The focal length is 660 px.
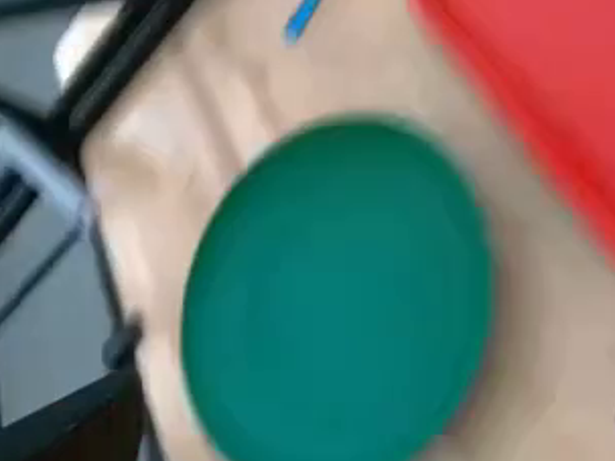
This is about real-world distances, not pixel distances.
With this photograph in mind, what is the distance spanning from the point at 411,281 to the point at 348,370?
72 mm

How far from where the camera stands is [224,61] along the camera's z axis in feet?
2.023

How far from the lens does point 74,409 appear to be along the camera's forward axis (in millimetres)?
88

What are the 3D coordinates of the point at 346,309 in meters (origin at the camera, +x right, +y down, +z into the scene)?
(0.026, 0.054, 0.443)

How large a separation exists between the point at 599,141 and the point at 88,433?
1.146ft

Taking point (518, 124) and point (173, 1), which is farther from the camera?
point (173, 1)

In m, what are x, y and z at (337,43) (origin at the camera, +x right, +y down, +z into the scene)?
(0.024, -0.144, 0.527)

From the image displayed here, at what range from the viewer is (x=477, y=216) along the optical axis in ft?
1.242

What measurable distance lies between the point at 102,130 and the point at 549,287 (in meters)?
0.528

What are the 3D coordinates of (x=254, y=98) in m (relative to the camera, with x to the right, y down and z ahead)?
(-0.044, -0.111, 0.574)

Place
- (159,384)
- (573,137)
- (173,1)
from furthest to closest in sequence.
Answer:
(173,1), (159,384), (573,137)

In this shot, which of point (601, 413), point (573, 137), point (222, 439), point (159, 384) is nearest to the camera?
point (601, 413)

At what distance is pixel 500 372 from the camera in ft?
1.198

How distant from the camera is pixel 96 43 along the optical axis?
74.7 centimetres

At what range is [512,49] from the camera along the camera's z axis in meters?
0.422

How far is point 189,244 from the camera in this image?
1.890 feet

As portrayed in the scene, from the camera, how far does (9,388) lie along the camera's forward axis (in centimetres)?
243.6

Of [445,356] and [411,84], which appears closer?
[445,356]

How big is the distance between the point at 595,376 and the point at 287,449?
0.656 feet

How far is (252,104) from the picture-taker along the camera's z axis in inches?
22.57

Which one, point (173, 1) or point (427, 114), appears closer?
point (427, 114)

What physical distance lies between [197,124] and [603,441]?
0.435 m
